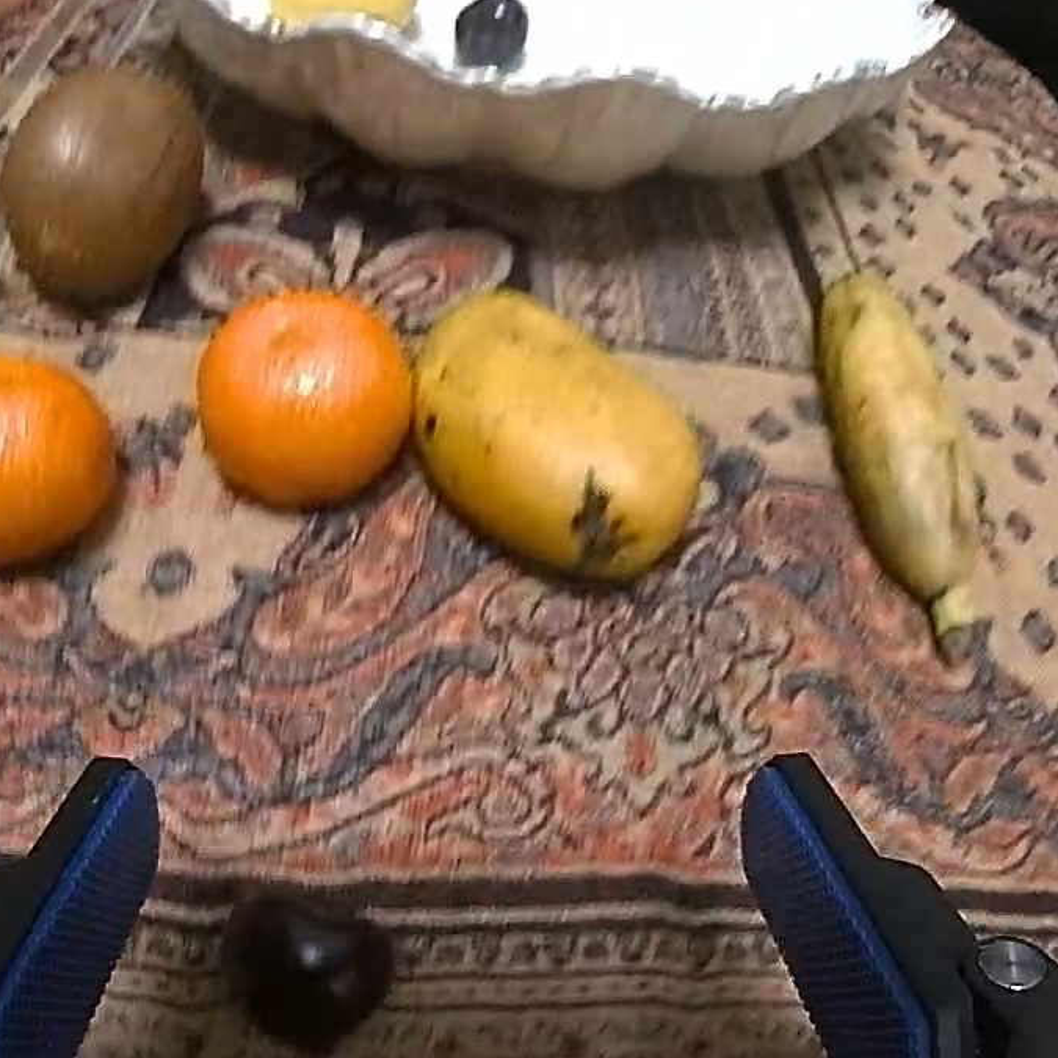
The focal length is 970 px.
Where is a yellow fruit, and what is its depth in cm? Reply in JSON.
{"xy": [543, 438], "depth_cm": 18.3}
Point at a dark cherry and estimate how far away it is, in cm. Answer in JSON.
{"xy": [307, 961], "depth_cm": 13.5}
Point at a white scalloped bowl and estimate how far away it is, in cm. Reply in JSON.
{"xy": [726, 13], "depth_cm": 33.4}
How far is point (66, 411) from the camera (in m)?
0.179
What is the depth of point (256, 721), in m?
0.179
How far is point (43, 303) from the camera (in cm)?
24.2
